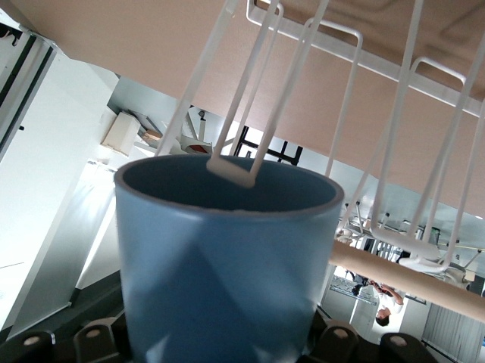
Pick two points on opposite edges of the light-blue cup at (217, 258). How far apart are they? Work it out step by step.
True span: about 6.4 cm
Edges: (120, 259), (328, 257)
Span in the image = sqrt((328 - 120)^2 + (259 - 257)^2) = 208 px
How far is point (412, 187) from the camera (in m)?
0.530
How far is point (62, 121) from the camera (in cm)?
207.7
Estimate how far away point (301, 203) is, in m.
0.124
